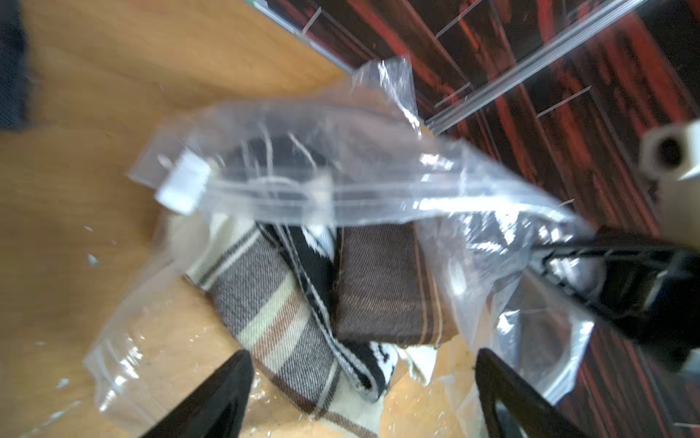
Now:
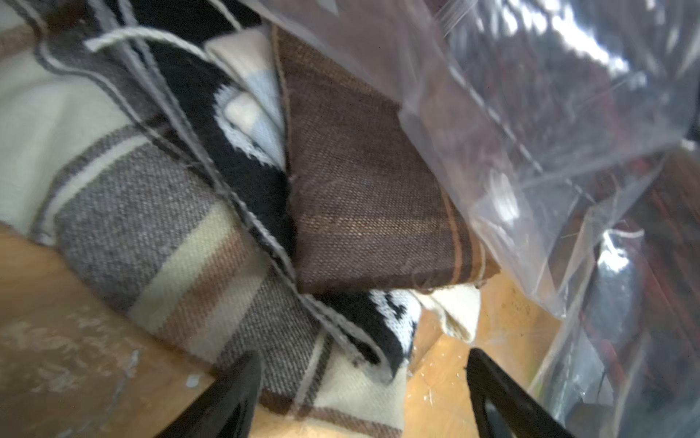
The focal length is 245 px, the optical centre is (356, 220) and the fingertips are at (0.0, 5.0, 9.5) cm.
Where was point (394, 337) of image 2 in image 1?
[381, 373]
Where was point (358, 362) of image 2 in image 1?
[357, 386]
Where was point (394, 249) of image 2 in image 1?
[388, 319]
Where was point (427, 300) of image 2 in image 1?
[403, 353]
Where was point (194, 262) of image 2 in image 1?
[274, 309]
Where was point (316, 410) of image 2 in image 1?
[328, 413]
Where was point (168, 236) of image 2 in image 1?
[265, 293]
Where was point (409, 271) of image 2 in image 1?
[395, 333]
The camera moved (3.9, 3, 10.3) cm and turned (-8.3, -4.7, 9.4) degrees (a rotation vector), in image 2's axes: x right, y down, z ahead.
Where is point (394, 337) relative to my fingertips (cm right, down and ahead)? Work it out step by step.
Same point in image 1: (381, 373)
Lens distortion: small
Without the rotation = (381, 373) rotated by (8.3, 4.7, -9.4) degrees = (419, 322)
Disparity in x = 419 - 394 = 25 px
Pixels from centre = 419 - 356 = 63 px
Depth = (focal length * move right - pixels from centre * move ahead) / disparity = (245 * 3.9 - 63 * 10.3) / 25 = (955.5 - 648.9) / 25 = 306.6 / 25 = 12.3 cm
Right of the camera: about 1.9 cm
Down from the camera: about 5.5 cm
Offset = (right, down, depth) - fingertips = (1.9, 5.5, 12.3) - (0.0, 5.0, 9.5) = (1.9, 0.5, 2.8) cm
Between the fingers? no
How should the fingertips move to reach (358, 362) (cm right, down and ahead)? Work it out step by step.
Same point in image 1: (357, 386)
Lens distortion: small, but non-square pixels can throw off triangulation
Depth by eye: about 13.8 cm
Right of the camera: about 0.1 cm
Down from the camera: about 7.5 cm
Offset = (right, down, depth) - fingertips = (0.1, 7.5, 13.8) - (0.0, 5.0, 9.5) = (0.1, 2.5, 4.3) cm
Between the fingers? no
